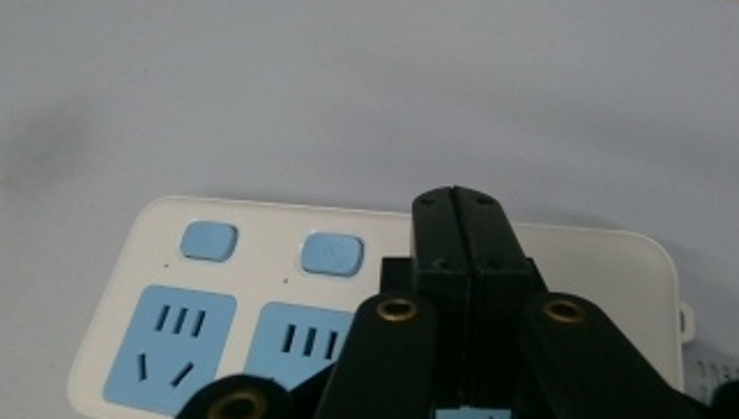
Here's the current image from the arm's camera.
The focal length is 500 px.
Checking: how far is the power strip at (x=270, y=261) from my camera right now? Around 15.0 centimetres
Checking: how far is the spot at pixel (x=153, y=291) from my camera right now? Around 15.8 centimetres
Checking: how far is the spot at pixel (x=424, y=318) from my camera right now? Around 7.0 centimetres
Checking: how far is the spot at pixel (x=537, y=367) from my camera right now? Around 6.6 centimetres
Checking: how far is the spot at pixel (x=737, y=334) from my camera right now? Around 13.4 centimetres
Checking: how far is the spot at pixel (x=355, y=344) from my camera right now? Around 6.6 centimetres
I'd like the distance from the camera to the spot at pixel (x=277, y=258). Around 15.0 centimetres
